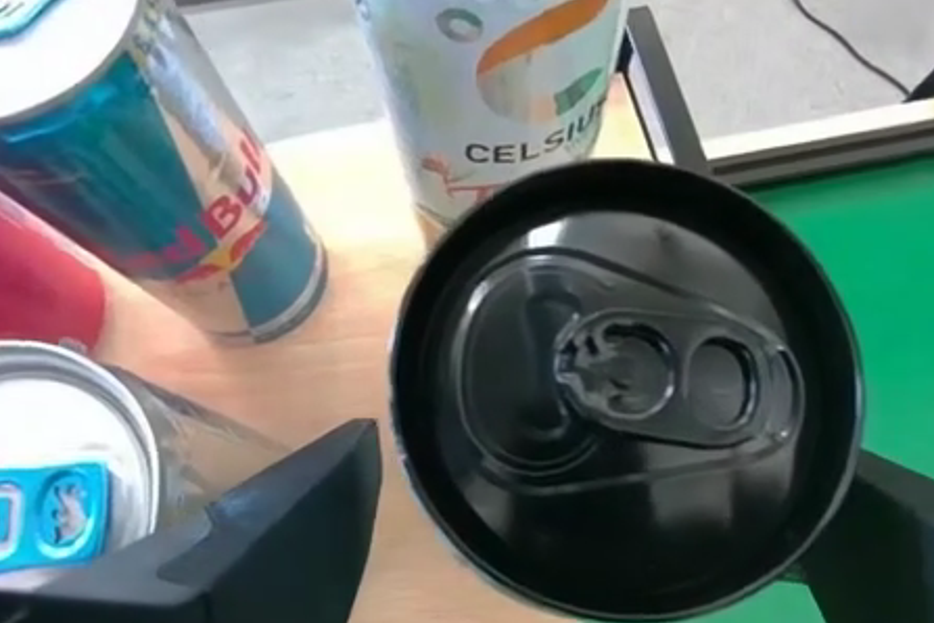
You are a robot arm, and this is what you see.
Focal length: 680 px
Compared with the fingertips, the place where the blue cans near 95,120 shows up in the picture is higher.
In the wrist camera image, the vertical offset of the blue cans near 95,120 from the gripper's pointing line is 50 mm up.
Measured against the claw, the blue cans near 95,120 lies left.
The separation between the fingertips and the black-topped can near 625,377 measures 27 mm.
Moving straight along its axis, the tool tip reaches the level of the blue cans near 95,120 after 30 mm.
